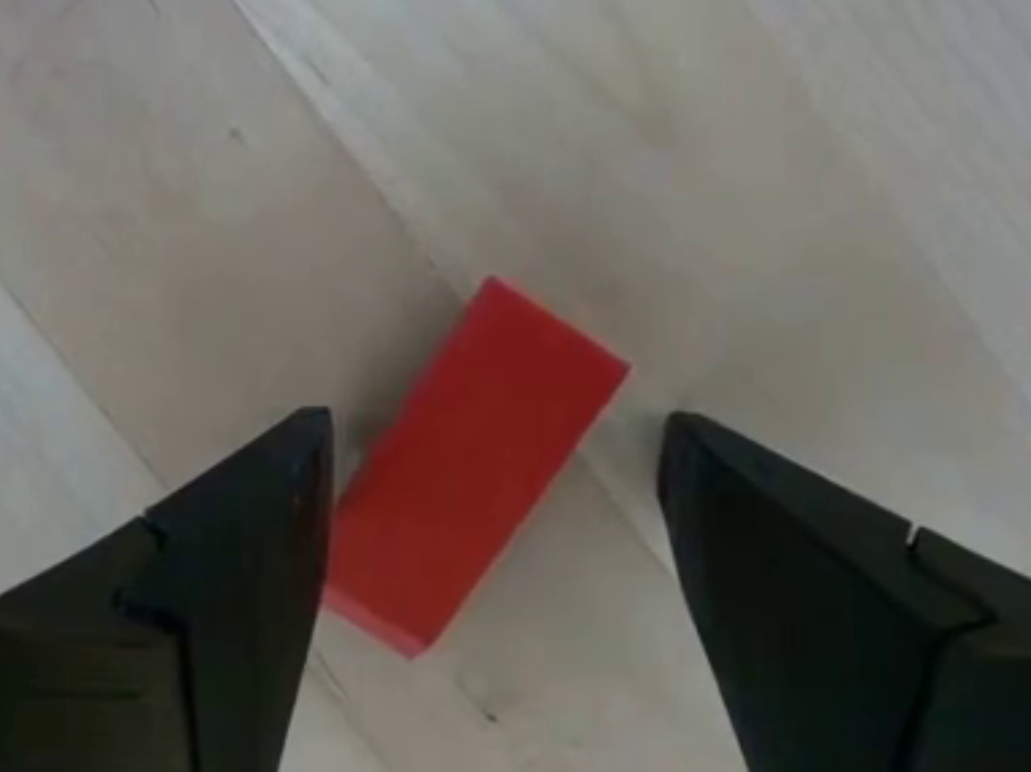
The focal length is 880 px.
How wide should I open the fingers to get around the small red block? Something like 2.0 cm.
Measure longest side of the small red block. 4.6 cm end to end.
